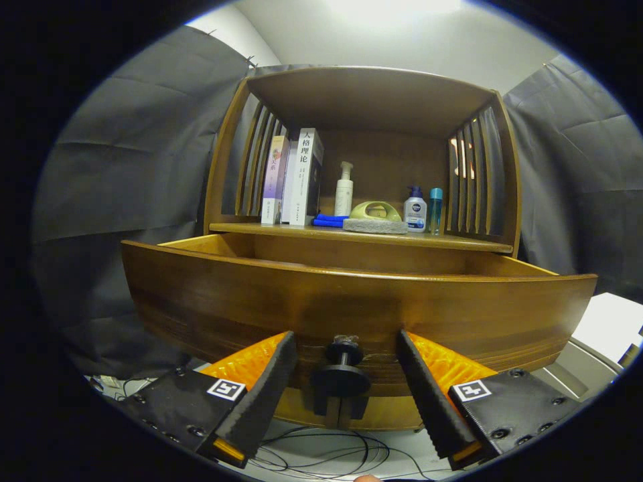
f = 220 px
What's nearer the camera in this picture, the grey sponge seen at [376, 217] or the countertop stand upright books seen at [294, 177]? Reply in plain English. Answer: The grey sponge is closest.
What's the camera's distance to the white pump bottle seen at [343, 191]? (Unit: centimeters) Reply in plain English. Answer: Roughly 55 cm.
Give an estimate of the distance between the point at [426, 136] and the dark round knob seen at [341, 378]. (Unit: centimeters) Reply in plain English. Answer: Around 76 cm, point to point.
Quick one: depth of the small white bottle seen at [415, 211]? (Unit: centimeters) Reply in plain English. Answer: It's about 53 cm away.
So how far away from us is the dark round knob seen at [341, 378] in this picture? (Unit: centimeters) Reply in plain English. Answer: It's roughly 11 cm from the lens.
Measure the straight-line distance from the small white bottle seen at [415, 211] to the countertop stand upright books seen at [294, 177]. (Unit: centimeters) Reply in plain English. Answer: Somewhere around 32 cm.
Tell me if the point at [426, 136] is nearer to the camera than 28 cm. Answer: Nope
